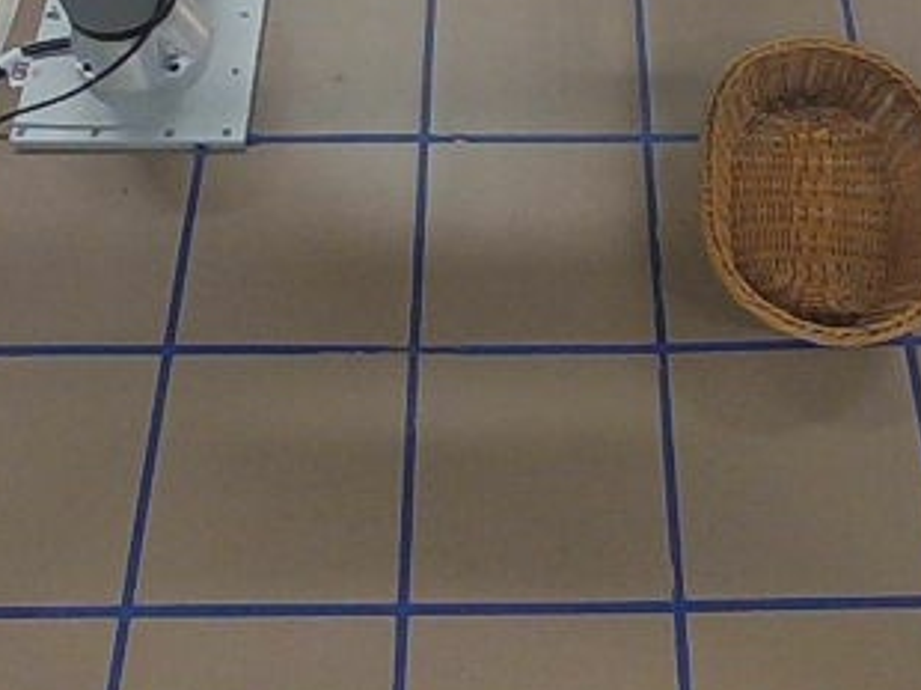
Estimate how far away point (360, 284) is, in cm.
109.8
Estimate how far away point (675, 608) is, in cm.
94.6
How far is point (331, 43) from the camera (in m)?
1.252
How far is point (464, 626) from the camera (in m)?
0.939
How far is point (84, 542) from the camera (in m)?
0.975
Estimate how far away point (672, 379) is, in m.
1.049
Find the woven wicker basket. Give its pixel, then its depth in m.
(830, 191), 1.126 m
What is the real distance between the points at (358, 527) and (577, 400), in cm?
23.1
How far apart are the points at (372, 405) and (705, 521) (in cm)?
32.4
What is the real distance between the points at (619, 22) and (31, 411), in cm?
73.6
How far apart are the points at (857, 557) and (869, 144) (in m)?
0.424
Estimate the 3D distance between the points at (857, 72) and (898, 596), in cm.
51.8
